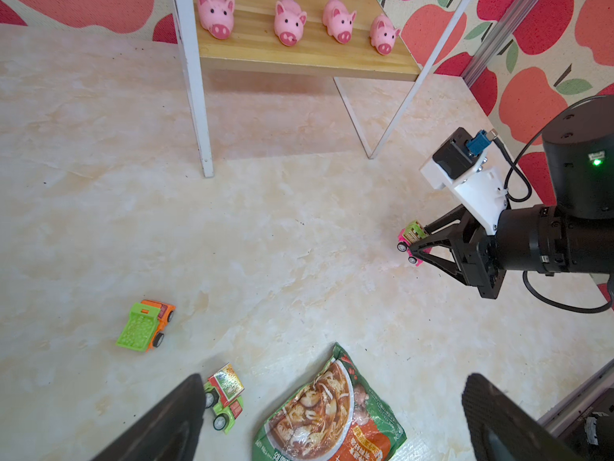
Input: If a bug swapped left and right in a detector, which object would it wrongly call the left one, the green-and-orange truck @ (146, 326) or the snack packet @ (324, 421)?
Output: the snack packet
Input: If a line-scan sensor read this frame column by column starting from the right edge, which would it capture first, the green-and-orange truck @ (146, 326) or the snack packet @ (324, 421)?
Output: the snack packet
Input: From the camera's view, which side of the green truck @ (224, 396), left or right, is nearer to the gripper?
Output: right
